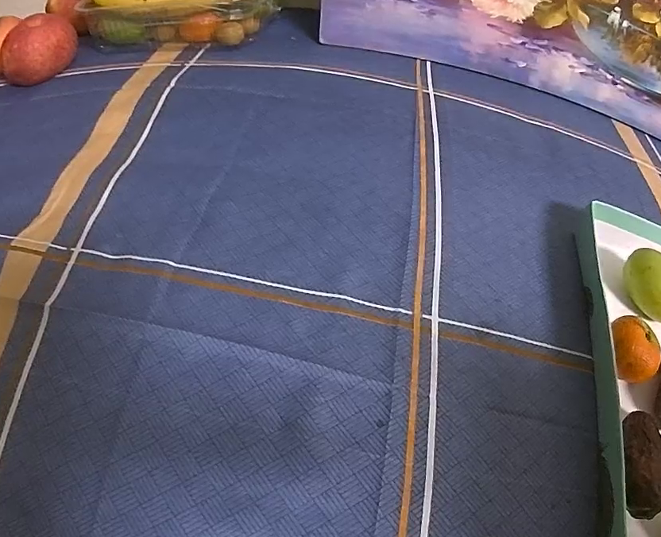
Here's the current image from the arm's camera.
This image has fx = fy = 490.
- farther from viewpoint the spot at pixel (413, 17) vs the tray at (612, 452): The spot at pixel (413, 17).
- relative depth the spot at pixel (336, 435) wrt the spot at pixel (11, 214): -2.8 inches.
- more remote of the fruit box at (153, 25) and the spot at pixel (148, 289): The fruit box at (153, 25).
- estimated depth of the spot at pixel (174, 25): 16.2 inches.
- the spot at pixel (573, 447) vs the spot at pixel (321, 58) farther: The spot at pixel (321, 58).
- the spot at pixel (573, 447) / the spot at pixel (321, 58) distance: 14.1 inches.
